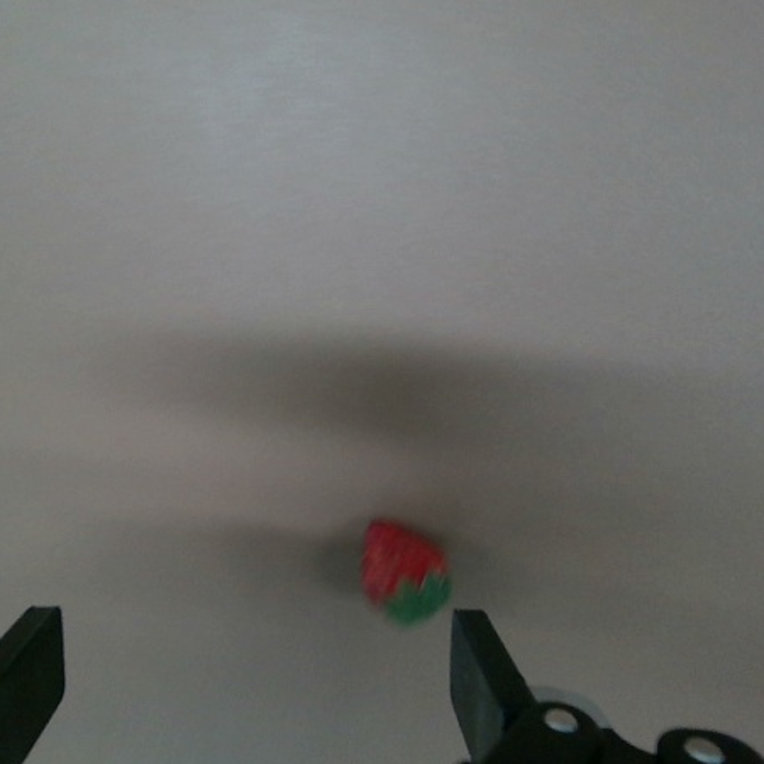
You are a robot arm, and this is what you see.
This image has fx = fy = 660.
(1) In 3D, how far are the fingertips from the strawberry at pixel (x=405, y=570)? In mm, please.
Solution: 87
